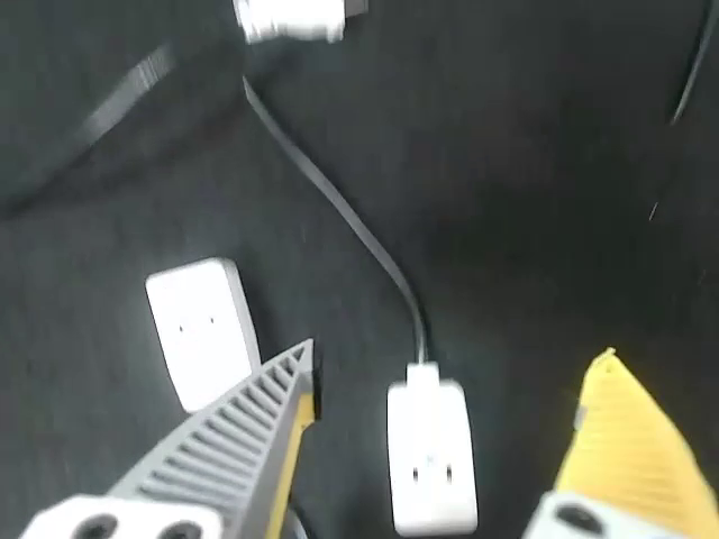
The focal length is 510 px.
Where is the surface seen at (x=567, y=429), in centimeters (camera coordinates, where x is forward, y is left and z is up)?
(19.8, -8.5, -6.4)

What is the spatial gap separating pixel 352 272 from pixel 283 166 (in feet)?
0.16

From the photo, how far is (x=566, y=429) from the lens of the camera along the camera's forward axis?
0.650ft

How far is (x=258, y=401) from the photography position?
0.10 metres

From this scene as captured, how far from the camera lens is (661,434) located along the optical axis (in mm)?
90

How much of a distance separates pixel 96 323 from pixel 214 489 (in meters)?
0.14

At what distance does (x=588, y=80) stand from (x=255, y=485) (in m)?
0.18

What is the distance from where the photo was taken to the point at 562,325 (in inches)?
7.68

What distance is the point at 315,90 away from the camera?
0.630 ft

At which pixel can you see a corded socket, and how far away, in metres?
(429,465), 0.179 metres

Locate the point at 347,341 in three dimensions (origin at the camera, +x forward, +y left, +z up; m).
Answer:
(0.197, 0.000, -0.030)

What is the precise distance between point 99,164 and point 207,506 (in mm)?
158

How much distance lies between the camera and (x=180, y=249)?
196 millimetres

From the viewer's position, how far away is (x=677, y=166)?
0.627 feet

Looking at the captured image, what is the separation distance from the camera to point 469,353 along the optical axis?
0.20 m
